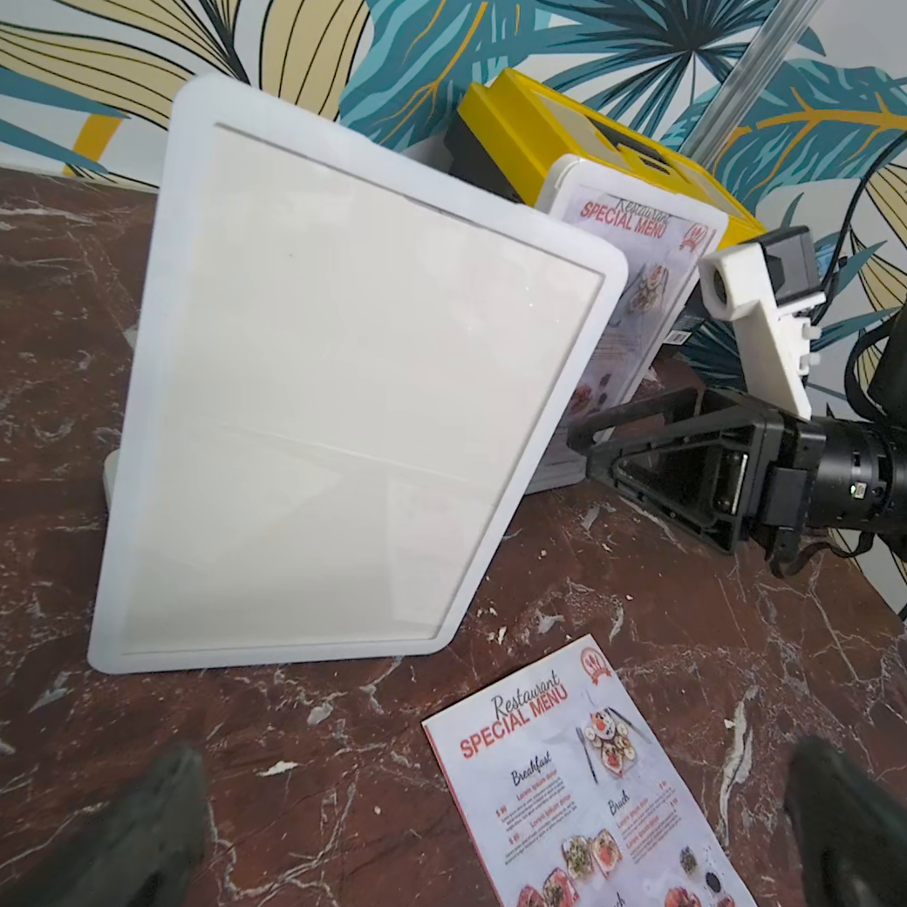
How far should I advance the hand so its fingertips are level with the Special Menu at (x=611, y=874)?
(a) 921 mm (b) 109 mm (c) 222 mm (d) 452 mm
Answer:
b
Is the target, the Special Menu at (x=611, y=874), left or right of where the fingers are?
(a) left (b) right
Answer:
b
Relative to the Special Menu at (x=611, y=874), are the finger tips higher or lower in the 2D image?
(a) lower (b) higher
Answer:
b
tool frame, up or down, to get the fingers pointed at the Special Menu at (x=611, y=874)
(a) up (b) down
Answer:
b
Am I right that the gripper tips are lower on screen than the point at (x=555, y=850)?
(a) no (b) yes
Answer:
a
